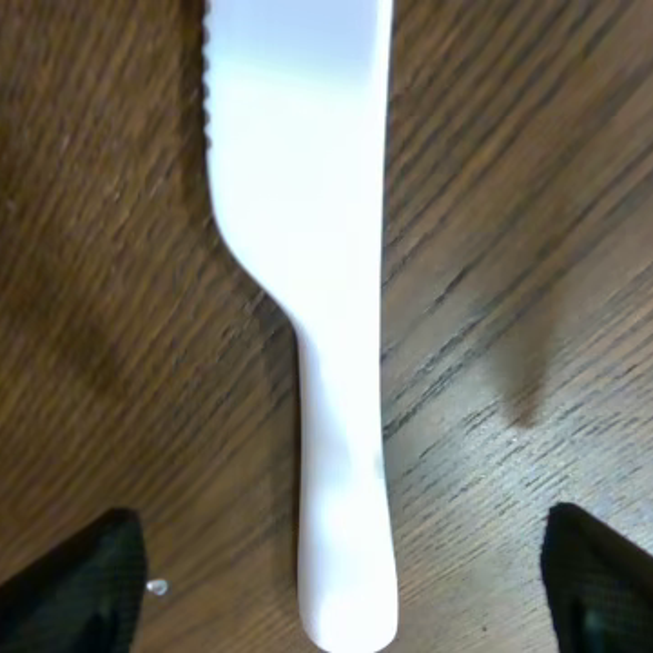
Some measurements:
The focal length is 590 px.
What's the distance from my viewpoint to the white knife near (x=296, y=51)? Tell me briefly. Looking through the camera, the white knife near (x=296, y=51) is about 6.7cm away.
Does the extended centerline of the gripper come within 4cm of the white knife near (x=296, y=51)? no
